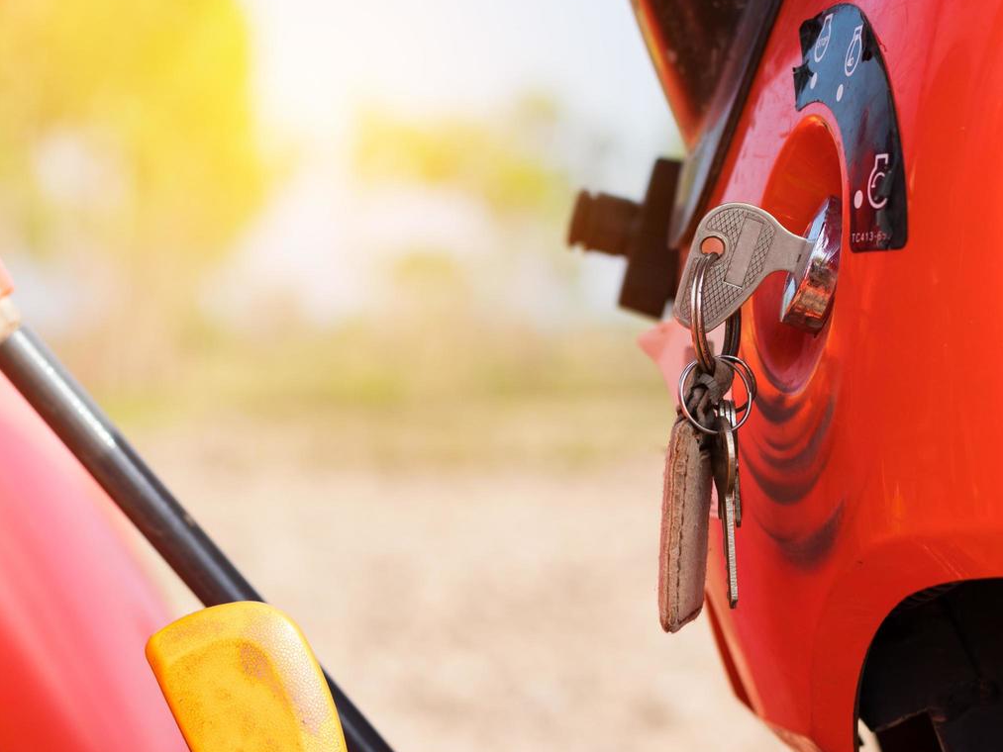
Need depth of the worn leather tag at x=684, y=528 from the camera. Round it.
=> Roughly 48 cm.
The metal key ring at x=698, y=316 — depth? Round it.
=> I'd say 47 cm.
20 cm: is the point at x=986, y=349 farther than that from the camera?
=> yes
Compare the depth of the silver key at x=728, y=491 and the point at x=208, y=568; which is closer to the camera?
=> The closer one is the silver key at x=728, y=491.
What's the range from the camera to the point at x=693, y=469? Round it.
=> I'd estimate 48 cm.
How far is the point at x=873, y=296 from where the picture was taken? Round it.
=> Roughly 45 cm.
